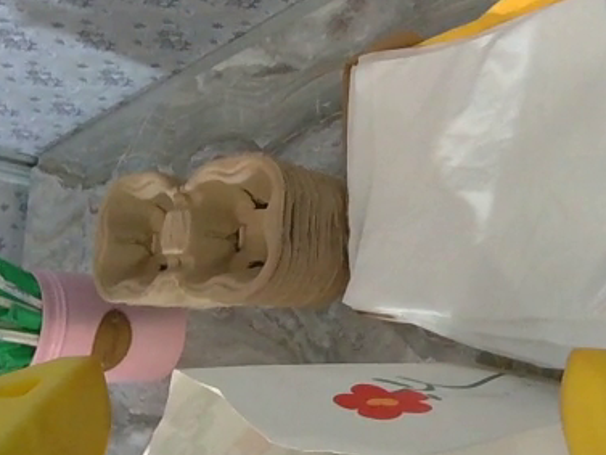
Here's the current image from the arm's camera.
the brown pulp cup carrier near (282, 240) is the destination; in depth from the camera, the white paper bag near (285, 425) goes farther
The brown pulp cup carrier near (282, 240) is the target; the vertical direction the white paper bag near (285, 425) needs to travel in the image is up.
